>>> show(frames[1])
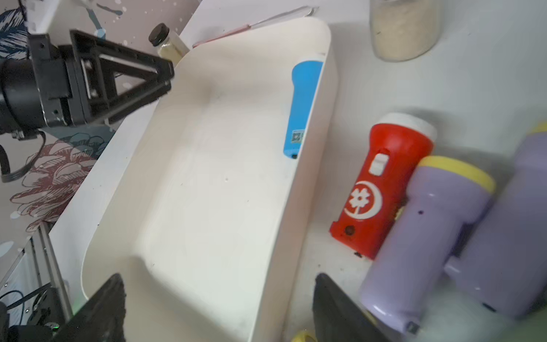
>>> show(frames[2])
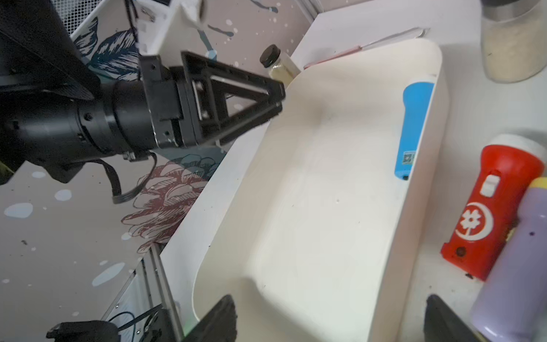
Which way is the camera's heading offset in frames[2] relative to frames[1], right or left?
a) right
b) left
b
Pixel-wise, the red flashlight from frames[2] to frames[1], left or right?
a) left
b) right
a
